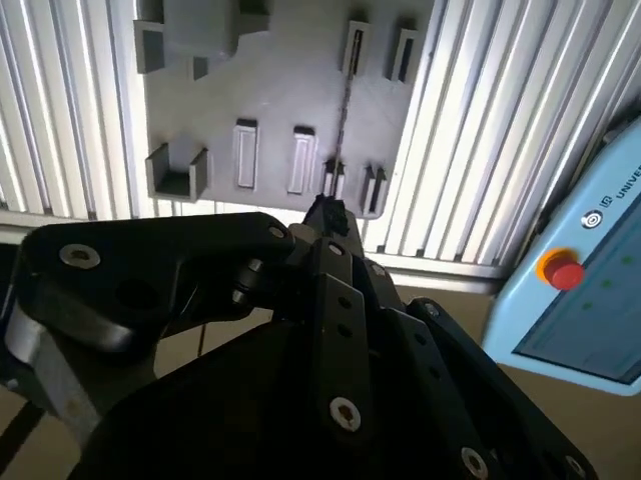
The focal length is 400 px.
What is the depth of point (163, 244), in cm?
8.4
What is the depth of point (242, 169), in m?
0.335
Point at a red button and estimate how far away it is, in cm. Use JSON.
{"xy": [564, 274], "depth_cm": 33.6}
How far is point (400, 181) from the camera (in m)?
0.357
